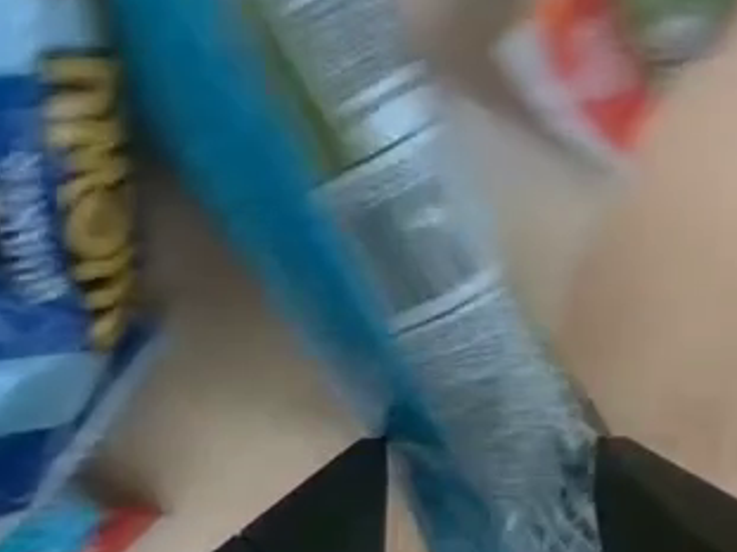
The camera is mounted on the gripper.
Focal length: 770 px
[request] From the camera, how far is pixel (678, 429)? (in cm)
[reply] It's roughly 12.9 cm from the lens.
[request] Checking: how far is pixel (678, 429) from pixel (567, 392)? (in cm)
[reply] 4.0 cm
[request] Range to pixel (231, 240)? (in cm)
[reply] Somewhere near 11.2 cm.
[request] If you stretched a string from pixel (524, 88) straight to pixel (252, 202), how long would it be? (in cm)
[reply] That's roughly 4.4 cm.
[request] Camera distance of pixel (524, 88)? (in cm)
[reply] The camera is 11.2 cm from pixel (524, 88).
[request] Please give distance of pixel (231, 240) from pixel (472, 375). (in cm)
[reply] Close to 4.0 cm.
[request] At what distance from the camera does pixel (226, 138) appear? (in cm)
[reply] About 9.2 cm from the camera.
